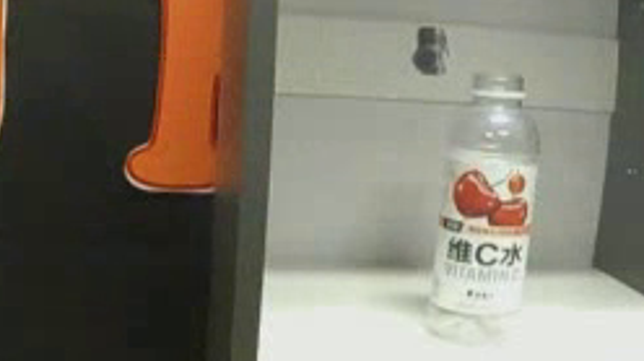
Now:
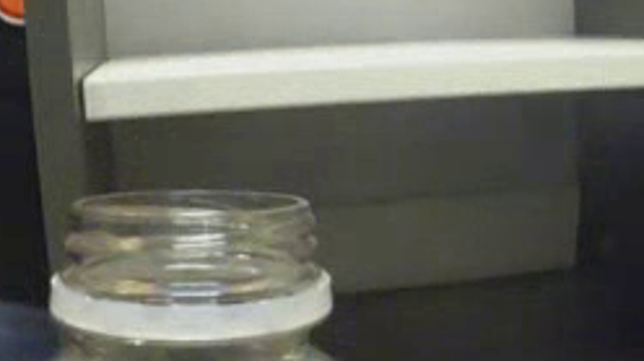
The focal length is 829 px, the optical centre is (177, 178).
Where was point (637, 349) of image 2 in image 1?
out of view
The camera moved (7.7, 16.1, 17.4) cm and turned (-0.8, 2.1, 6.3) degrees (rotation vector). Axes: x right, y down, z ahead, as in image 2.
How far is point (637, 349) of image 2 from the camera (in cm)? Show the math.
Same point in image 1: out of view, so can't triangulate
Depth by eye ≈ 41.9 cm
